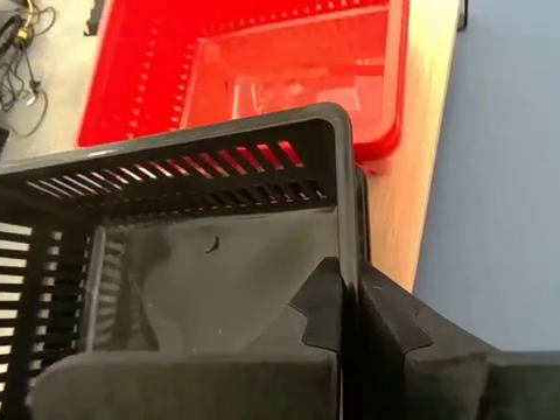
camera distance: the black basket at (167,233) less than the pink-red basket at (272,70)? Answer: Yes.
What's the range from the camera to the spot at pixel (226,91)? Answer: 25.1 cm.
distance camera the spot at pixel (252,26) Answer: 23.8 cm.
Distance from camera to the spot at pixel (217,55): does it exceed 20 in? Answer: No.
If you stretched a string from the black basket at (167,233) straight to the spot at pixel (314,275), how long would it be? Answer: 11.2 cm.
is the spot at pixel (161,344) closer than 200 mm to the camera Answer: Yes.
